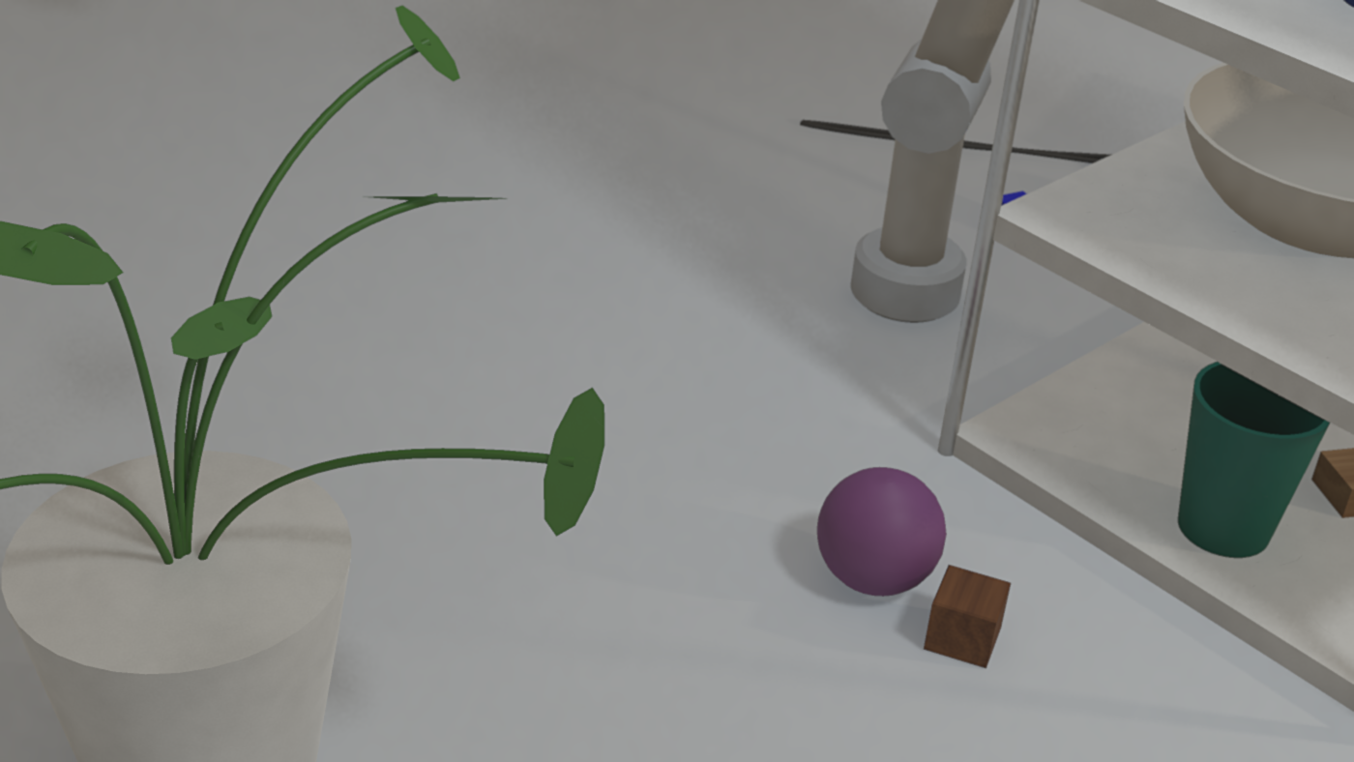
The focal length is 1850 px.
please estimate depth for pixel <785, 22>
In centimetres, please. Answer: Around 154.7 cm.
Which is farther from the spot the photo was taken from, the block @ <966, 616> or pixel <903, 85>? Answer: Pixel <903, 85>.
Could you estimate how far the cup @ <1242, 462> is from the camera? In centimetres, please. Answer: Around 94.1 cm.
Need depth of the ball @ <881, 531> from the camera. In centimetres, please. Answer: Around 92.3 cm.
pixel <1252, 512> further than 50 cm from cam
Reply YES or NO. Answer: YES.
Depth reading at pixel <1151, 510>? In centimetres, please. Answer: Around 101.4 cm.
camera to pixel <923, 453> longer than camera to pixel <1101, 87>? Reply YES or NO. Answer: NO.
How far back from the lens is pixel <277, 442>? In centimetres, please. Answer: Around 103.9 cm.
